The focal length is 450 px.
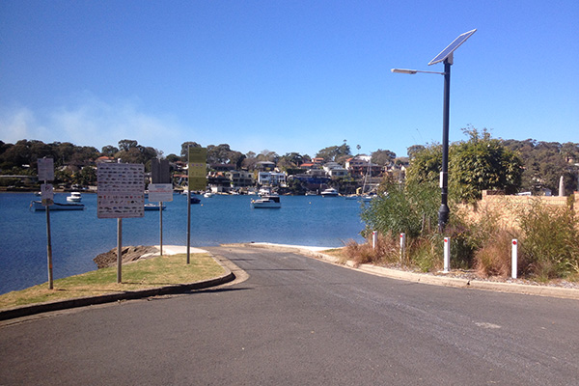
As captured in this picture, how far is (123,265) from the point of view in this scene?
15062 mm

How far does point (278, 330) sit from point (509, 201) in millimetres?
10407

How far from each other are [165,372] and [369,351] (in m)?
2.53

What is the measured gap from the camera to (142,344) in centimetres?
605

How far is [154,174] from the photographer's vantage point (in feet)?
58.3

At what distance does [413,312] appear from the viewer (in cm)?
800

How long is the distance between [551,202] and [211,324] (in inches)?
426

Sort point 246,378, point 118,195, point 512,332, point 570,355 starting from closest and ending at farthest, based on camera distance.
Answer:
point 246,378 < point 570,355 < point 512,332 < point 118,195

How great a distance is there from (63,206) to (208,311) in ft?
265

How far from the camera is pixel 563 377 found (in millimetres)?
4988

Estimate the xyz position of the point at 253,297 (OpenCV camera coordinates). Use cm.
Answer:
(-75, 216, 928)

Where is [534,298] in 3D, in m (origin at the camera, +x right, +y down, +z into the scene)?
(5.12, 2.21, 9.40)

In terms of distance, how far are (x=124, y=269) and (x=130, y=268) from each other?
197 millimetres

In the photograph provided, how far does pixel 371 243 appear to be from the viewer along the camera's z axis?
15773 millimetres

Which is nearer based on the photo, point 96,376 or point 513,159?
point 96,376

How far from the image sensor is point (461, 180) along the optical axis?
16.9 metres

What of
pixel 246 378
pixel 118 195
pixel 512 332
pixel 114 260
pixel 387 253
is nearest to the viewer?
pixel 246 378

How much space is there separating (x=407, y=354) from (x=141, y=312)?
472 centimetres

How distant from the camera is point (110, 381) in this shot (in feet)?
15.7

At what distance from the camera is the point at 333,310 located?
26.6ft

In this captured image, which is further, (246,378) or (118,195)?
(118,195)

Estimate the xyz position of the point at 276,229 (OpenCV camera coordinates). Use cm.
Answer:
(-150, 417, 5178)

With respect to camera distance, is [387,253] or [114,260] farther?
[114,260]
